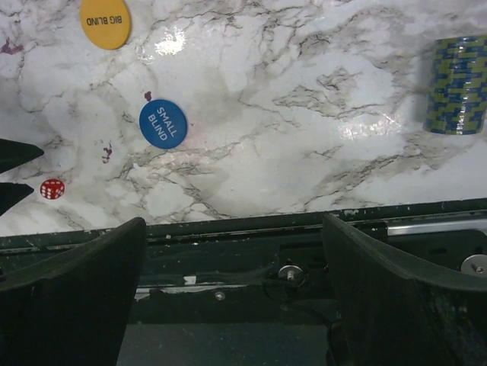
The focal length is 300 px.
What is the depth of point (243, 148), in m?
0.291
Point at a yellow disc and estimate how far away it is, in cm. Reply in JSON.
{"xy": [105, 18], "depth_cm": 26.3}
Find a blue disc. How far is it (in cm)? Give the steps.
Location: (163, 121)
Edge pixels: (145, 106), (181, 142)
Size in the image = sqrt((181 - 145)^2 + (142 - 106)^2) = 51 px
Actual size ≈ 4.9 cm
Distance = focal length * actual size / size in the image = 300 * 4.9 / 51 = 28.8 cm
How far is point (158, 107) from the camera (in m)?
0.287
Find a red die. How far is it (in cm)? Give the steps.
Location: (53, 187)
Edge pixels: (52, 179), (52, 199)
Size in the image = 199 - 179 = 20 px
Actual size ≈ 2.3 cm
Distance = focal length * actual size / size in the image = 300 * 2.3 / 20 = 34.5 cm
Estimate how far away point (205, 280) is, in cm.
36.6
